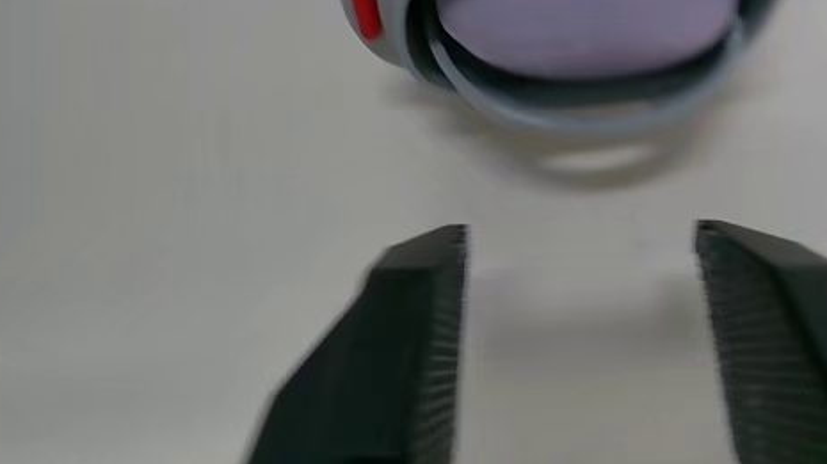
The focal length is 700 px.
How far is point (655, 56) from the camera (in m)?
0.12
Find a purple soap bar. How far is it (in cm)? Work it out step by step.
Pixel: (630, 9)
Edges: (443, 23), (737, 4)
Apparent span = √((737 - 443)² + (23 - 4)²) = 295 px
Real span ≈ 5.1 cm
Distance from the camera = focal length × real span / apparent span = 700 × 5.1 / 295 = 12.1 cm
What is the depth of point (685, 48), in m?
0.12
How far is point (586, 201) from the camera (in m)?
0.15
